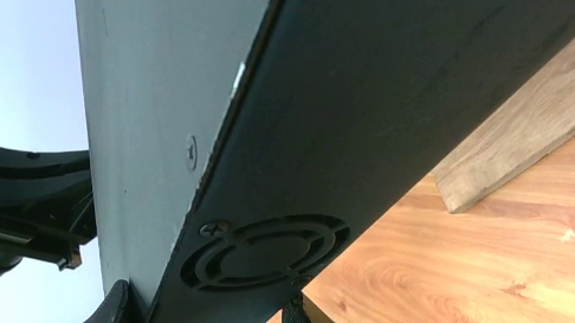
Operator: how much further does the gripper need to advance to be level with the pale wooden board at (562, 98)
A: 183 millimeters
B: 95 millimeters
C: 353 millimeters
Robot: A
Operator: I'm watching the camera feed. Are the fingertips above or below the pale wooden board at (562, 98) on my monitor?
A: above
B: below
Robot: B
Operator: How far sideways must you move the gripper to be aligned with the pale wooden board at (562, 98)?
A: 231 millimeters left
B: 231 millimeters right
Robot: B
